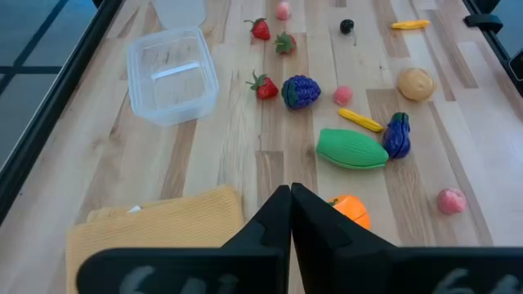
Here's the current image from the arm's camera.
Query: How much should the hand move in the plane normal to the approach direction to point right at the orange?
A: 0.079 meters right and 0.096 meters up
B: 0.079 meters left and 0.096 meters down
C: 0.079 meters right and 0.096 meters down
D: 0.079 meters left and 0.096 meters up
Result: C
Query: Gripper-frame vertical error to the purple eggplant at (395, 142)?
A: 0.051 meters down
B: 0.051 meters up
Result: A
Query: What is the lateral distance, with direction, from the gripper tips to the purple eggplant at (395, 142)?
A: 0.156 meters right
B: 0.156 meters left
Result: A
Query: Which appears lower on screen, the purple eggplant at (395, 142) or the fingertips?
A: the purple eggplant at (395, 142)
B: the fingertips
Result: B
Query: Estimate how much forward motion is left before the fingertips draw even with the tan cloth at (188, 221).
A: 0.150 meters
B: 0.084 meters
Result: A
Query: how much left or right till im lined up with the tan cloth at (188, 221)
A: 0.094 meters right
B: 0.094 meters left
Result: B
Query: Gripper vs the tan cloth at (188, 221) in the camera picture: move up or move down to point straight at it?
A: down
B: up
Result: A
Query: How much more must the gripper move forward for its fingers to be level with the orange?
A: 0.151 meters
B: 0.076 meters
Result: A
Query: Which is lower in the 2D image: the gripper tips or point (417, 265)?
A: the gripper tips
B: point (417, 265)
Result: B
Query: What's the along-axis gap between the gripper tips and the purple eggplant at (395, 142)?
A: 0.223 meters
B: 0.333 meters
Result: A
